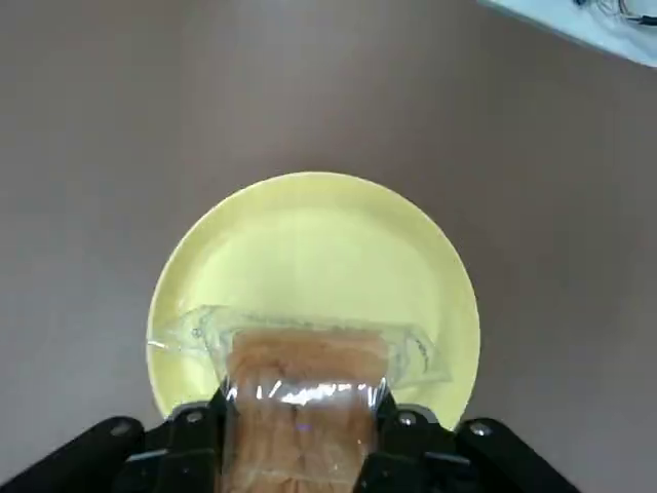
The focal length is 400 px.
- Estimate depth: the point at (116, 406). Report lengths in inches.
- Approximately 9.0 inches
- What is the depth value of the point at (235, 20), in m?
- Approximately 0.251 meters
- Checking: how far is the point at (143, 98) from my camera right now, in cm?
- Approximately 24.3 centimeters
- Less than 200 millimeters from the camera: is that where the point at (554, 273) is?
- No
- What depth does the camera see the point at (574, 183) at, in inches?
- Approximately 10.3 inches
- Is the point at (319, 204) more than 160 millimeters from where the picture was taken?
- Yes
